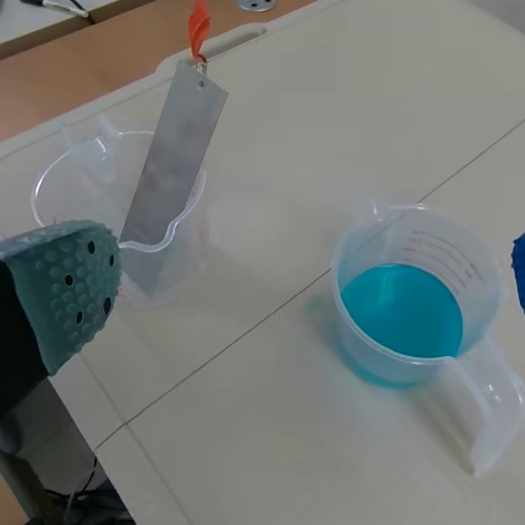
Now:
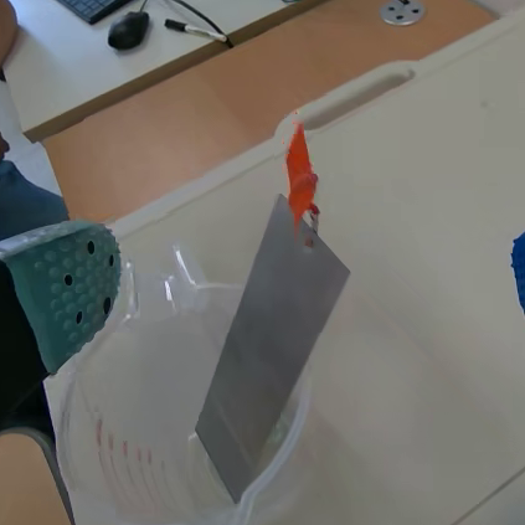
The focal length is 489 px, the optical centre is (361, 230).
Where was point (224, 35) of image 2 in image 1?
[85, 11]
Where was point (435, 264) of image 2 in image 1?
[285, 151]
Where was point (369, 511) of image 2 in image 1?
[246, 294]
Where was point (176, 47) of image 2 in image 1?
[34, 20]
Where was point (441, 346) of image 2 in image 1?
[291, 198]
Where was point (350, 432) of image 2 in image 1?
[230, 252]
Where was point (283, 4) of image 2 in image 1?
out of view
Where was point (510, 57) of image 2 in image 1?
[336, 21]
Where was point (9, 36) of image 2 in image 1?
out of view
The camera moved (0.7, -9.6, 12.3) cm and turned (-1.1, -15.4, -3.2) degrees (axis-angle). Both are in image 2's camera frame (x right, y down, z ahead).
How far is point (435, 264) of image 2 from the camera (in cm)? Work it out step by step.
In image 1: (285, 151)
Lens distortion: small
With the camera's turn undone = (285, 151) rotated by (1.1, 15.4, 3.2) degrees = (422, 141)
Disparity in y = 141 - 264 = -123 px
Pixels from centre = 141 - 230 = -89 px
Depth = (focal length * move down - pixels from centre * move ahead) / disparity = (489 * (-9.6) - (-89) * 12.3) / (-123) = (-4694.4 - (-1094.7)) / (-123) = -3599.7 / (-123) = 29.3 cm
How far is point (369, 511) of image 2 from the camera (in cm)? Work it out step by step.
In image 1: (246, 294)
Lens distortion: small
With the camera's turn undone = (246, 294) rotated by (1.1, 15.4, 3.2) degrees = (377, 280)
Disparity in y = 280 - 511 = -231 px
Pixels from centre = 280 - 230 = 50 px
Depth = (focal length * move down - pixels from centre * move ahead) / disparity = (489 * (-9.6) - 50 * 12.3) / (-231) = (-4694.4 - 615) / (-231) = -5309.4 / (-231) = 23.0 cm
